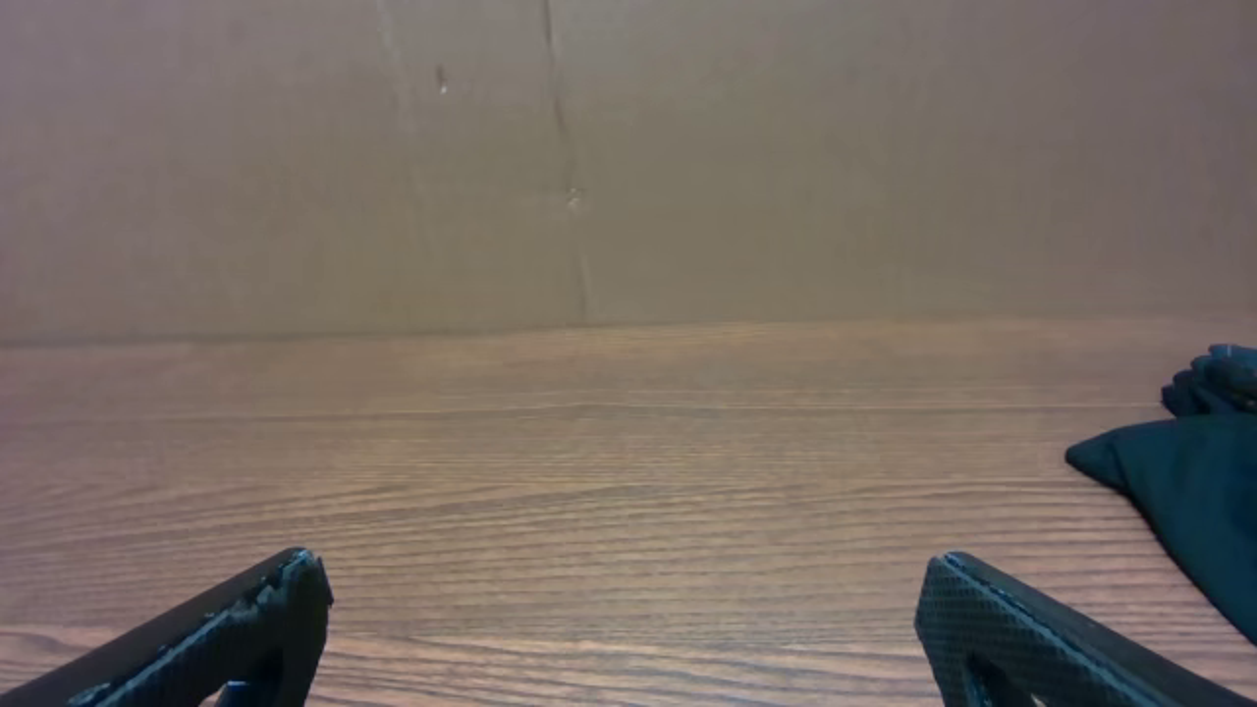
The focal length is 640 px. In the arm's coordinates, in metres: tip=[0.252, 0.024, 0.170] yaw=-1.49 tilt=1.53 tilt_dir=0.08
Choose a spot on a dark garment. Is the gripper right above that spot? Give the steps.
Dark garment: pixel (1175, 462)
Spot straight below the gripper: below the image
Error right in the image ≈ 0.298 m
Error up in the image ≈ 0.223 m
Image right, in the arm's axes = (cos(yaw), sin(yaw)) = (cos(-1.49), sin(-1.49)) = (0.081, -0.997)
Image up, in the arm's axes = (-sin(yaw), cos(yaw)) = (0.997, 0.081)
Move = error right * image right + error up * image up = 0.298 * (0.081, -0.997) + 0.223 * (0.997, 0.081) = (0.246, -0.279) m
Target = tip + move = (0.252, 0.024) + (0.246, -0.279) = (0.498, -0.255) m
Length of the move = sqrt(0.246^2 + (-0.279)^2) = 0.372 m
Lined up (within 0.02 m)? 0.372 >= 0.02, so no
